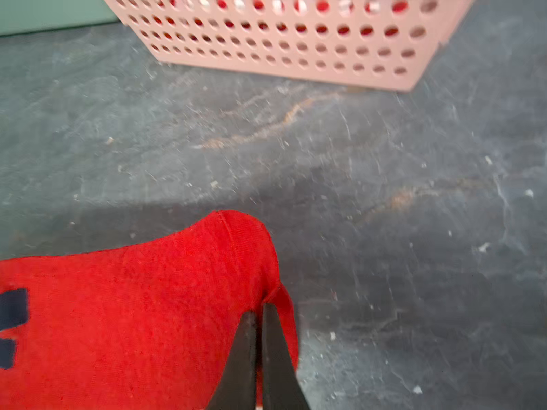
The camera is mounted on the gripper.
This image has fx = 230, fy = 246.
In this photo, of the spot at 123,54 and the spot at 189,42, the more distant one is the spot at 123,54.
The spot at 46,396 has a depth from the camera of 16 cm.
Measured point to point, the spot at 46,396 and the spot at 438,379 are 27 cm apart.
